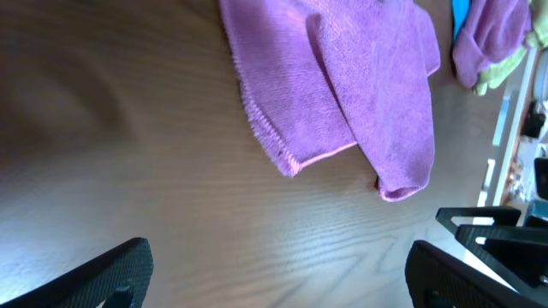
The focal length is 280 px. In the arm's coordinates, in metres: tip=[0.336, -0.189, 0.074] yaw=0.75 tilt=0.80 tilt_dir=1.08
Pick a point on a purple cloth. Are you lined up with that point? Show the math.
Purple cloth: pixel (343, 85)
Going straight down, the gripper lands at: (168, 190)
Offset right in the picture ≈ 0.133 m
Offset up in the picture ≈ 0.059 m
Picture right, in the arm's axes = (cos(yaw), sin(yaw)) = (cos(0.75), sin(0.75)) = (0.732, 0.682)
Picture up, in the arm's axes = (-sin(yaw), cos(yaw)) = (-0.682, 0.732)
Move = offset right * picture right + offset up * picture up = 0.133 * (0.732, 0.682) + 0.059 * (-0.682, 0.732) = (0.057, 0.134) m
New position = tip + move = (0.336, -0.189) + (0.057, 0.134) = (0.393, -0.055) m
Length of the move = sqrt(0.057^2 + 0.134^2) = 0.146 m
Lined up (within 0.02 m)? 0.146 >= 0.02, so no
